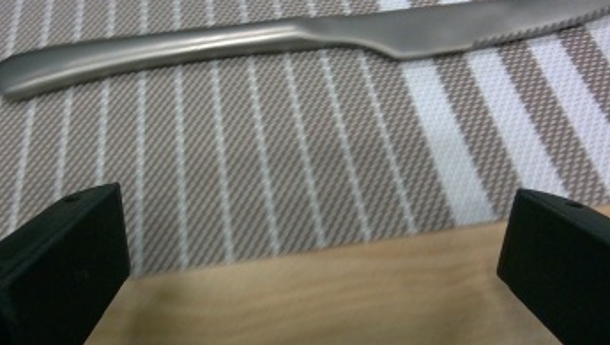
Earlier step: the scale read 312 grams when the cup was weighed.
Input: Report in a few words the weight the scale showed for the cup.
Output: 312 grams
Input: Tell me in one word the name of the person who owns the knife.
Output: Unknown
Input: Distance of the point at (129, 53) from the lens (inches)?
Output: Judging by eye, the point at (129, 53) is 5.1 inches from the camera.
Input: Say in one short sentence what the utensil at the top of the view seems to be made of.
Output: It seems to be made of metal.
Input: How far away does the point at (119, 68) sit from the point where this was shot (inches)?
Output: The z-distance from the camera to the point at (119, 68) is 5.1 inches.
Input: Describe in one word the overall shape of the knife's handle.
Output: Elongated
Input: Is the point at (228, 315) or the point at (547, 30) the nearer one?
Output: Between the point at (547, 30) and the point at (228, 315), the nearer to the camera turns out to be the point at (228, 315).
Input: What is the depth value of the striped placemat located at (257, 179) (inches)?
Output: Seen from the camera, the striped placemat located at (257, 179) lies at a depth of 4.6 inches.
